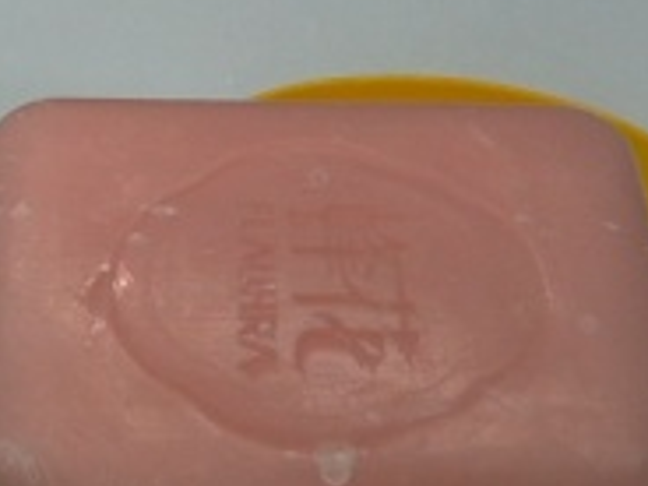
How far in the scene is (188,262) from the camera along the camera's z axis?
77mm

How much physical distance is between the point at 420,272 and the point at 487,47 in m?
0.187

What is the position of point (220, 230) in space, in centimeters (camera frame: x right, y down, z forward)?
(-1.1, -0.1, 8.0)

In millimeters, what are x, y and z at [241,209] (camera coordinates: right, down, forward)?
(-9, -4, 81)

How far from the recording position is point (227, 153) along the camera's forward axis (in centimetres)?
8.5

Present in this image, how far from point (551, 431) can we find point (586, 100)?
187mm

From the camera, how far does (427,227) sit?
0.083 meters

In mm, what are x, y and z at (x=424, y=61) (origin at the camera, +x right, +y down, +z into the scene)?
(31, -57, 249)

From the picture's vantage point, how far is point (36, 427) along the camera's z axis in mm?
68

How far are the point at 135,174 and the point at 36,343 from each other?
0.071 feet

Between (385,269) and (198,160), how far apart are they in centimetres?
2.4

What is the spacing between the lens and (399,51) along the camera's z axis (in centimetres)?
25.1

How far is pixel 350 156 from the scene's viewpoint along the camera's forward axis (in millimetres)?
86

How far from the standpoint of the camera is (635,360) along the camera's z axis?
0.079 metres

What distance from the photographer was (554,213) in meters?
0.086

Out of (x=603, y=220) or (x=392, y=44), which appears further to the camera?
(x=392, y=44)

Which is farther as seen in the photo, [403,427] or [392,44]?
[392,44]

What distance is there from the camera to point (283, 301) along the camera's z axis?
7.7 centimetres

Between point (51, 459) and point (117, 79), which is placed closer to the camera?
point (51, 459)
